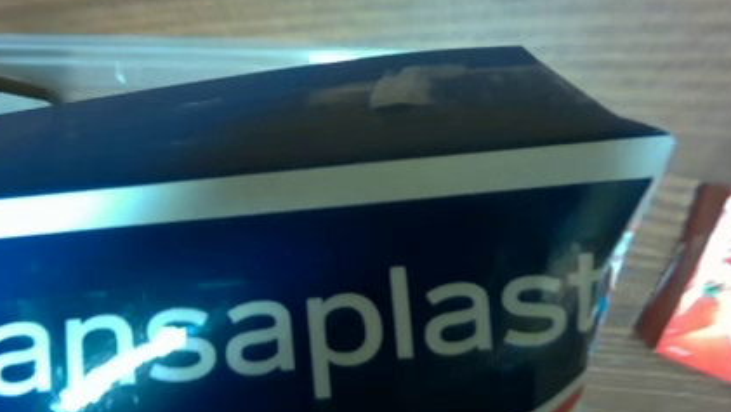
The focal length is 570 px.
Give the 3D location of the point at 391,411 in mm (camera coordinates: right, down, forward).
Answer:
(2, 20, 54)

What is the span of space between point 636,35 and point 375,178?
0.994 feet

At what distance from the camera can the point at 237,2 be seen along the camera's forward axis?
32.1 centimetres

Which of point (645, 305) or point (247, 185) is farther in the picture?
point (645, 305)

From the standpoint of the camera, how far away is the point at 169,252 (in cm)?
4.9

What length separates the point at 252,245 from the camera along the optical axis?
0.05 metres

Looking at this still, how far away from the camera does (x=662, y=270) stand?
31.3 cm

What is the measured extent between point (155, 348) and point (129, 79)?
1.041 feet

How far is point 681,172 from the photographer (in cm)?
31.0

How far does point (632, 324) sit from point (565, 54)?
0.15 metres

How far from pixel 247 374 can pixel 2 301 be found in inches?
0.93

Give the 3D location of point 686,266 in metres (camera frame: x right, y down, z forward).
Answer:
(0.156, 0.030, 0.292)

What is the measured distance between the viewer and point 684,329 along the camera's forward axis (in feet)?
0.93

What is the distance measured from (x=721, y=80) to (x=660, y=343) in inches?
5.39

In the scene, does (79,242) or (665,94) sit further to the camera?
(665,94)

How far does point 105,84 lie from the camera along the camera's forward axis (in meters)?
0.33

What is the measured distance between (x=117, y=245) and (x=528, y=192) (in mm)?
38

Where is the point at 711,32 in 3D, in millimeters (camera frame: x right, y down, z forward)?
(174, -88, 305)

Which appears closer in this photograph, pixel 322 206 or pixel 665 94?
pixel 322 206

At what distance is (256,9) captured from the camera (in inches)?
12.63

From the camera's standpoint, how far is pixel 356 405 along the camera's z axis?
2.11 inches
